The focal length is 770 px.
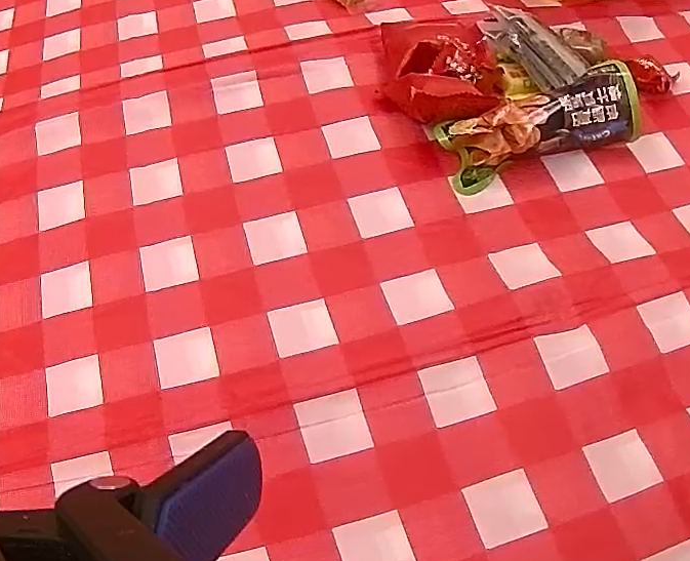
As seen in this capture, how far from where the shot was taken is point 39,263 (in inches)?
15.06

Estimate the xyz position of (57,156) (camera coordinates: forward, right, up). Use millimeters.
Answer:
(423, -171, 70)

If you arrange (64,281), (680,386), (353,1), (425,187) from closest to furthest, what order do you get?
1. (680,386)
2. (64,281)
3. (425,187)
4. (353,1)

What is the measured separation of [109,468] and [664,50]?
0.426 metres

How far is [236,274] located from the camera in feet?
1.224

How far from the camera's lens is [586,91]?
396 mm

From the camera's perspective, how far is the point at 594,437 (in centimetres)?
31.5

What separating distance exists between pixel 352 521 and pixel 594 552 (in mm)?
99

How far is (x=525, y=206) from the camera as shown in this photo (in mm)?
393

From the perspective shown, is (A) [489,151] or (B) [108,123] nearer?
(A) [489,151]

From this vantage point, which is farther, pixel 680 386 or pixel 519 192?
pixel 519 192

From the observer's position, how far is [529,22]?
17.09 inches

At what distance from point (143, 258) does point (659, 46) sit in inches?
14.17

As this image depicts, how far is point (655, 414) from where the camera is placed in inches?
12.58

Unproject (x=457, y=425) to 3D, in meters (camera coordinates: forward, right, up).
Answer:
(0.321, 0.047, -0.062)

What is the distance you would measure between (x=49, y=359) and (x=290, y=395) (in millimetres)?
121

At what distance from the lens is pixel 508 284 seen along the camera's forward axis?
1.180 feet

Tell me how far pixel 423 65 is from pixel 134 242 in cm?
19.3

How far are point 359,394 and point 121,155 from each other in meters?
0.203

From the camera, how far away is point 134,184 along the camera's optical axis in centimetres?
41.0

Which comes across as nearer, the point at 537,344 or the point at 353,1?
the point at 537,344

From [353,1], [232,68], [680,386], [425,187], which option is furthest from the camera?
[353,1]

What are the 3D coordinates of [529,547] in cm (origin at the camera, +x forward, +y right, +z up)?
(28.8, 7.1, -10.8)
